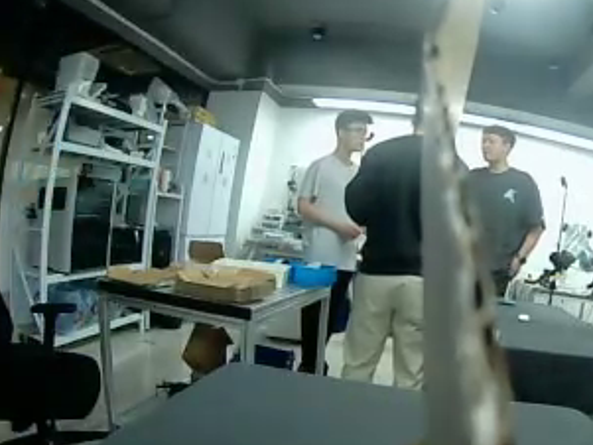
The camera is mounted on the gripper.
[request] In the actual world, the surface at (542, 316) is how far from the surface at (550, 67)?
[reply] about 11.5 feet
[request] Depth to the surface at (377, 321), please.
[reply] about 5.1 feet
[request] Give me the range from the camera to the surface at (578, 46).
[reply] about 10.4 feet
